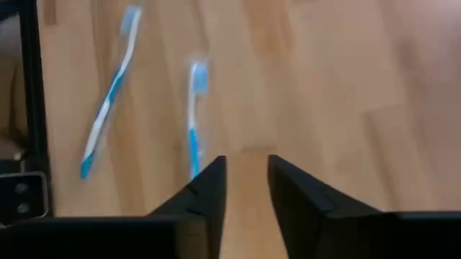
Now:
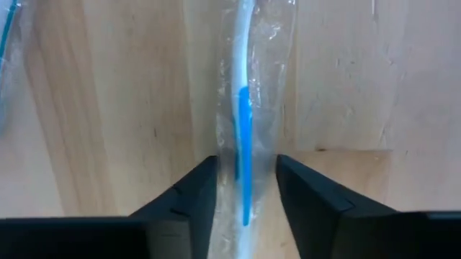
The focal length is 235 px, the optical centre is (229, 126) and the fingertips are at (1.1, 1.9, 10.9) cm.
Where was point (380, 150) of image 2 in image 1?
[271, 145]
